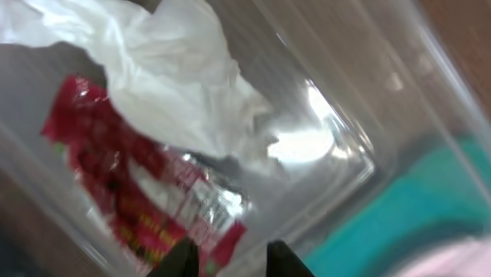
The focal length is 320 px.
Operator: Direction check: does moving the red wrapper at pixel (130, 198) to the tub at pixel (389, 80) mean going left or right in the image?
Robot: right
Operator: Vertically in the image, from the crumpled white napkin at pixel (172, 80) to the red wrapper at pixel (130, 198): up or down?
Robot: down
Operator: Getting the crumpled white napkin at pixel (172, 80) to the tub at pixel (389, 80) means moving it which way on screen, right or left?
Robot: right
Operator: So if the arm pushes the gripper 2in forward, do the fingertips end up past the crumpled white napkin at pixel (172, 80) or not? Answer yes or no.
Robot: no
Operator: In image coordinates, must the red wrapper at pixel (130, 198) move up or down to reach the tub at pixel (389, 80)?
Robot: up
